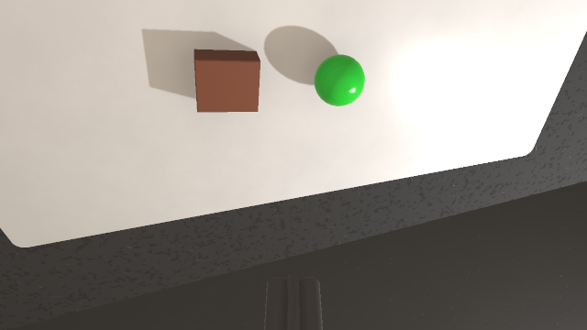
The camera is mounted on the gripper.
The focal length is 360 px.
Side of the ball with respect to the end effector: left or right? I'd say right.
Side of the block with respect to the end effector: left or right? I'd say left.
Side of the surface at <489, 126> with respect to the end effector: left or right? I'd say right.
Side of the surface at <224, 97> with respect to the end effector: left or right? I'd say left.
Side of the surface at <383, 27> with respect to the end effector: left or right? I'd say right.
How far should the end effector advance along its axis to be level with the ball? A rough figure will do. 190 mm in the pointing direction.
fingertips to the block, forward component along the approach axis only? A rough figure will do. That'd be 186 mm.
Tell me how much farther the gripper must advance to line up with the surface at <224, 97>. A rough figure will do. 185 mm more.
